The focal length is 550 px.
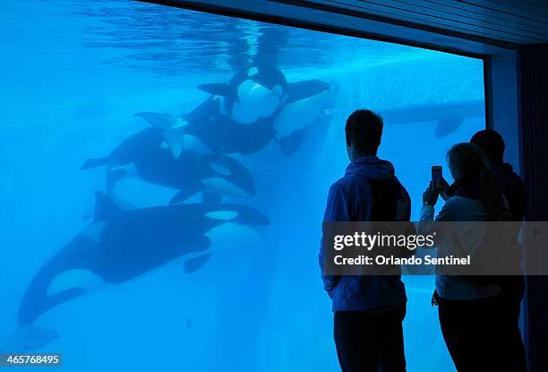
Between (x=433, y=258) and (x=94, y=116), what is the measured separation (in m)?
32.8

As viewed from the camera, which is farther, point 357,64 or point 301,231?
point 301,231

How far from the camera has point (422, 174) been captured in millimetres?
35531

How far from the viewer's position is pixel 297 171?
35594 mm

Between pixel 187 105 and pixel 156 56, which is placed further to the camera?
pixel 187 105

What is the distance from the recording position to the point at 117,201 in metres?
29.8

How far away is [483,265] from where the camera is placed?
116 inches

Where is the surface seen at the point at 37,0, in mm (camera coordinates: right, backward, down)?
(-3593, -8289, -2812)

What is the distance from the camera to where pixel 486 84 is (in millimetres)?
5820

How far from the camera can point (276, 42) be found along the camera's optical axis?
1167cm

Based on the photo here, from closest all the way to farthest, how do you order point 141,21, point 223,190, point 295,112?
point 141,21, point 223,190, point 295,112

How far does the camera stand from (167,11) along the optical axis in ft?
28.3

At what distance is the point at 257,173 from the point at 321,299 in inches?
370

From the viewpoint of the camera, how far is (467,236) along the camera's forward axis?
2910mm

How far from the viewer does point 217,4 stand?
11.2ft

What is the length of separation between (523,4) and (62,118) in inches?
1199

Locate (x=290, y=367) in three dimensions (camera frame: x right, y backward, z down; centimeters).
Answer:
(94, -3103, 1027)

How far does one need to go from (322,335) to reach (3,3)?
2802 centimetres

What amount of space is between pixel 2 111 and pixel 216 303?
1626cm

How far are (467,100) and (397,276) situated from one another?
3244 centimetres

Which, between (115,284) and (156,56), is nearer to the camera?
(156,56)

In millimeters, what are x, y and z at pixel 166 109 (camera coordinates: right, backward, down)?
(-5089, -25984, -3620)

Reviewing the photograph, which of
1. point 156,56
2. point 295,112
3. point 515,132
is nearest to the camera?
point 515,132
